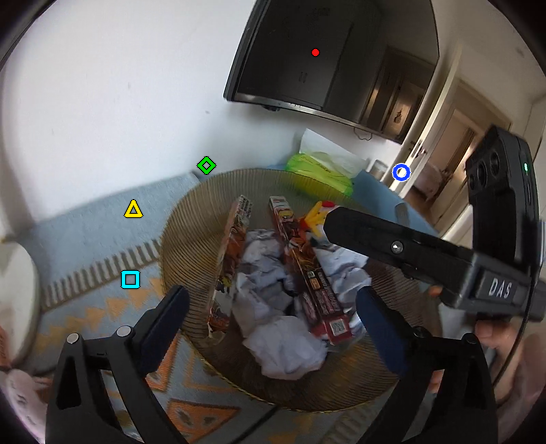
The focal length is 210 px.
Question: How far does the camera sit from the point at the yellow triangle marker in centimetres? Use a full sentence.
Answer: The range from the camera to the point at the yellow triangle marker is 25.0 cm.

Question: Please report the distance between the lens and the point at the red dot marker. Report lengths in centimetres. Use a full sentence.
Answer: The point at the red dot marker has a depth from the camera of 21.3 cm.

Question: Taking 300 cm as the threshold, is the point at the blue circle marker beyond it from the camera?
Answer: No.

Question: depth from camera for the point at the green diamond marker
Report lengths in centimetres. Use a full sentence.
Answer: The point at the green diamond marker sits 36.4 cm from the camera.

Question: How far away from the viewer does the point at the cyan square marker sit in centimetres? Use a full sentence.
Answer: Along the camera's viewing axis, the point at the cyan square marker is 18.3 cm out.

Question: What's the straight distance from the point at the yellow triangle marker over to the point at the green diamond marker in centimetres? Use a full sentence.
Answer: The real-world distance between the point at the yellow triangle marker and the point at the green diamond marker is approximately 16.2 cm.

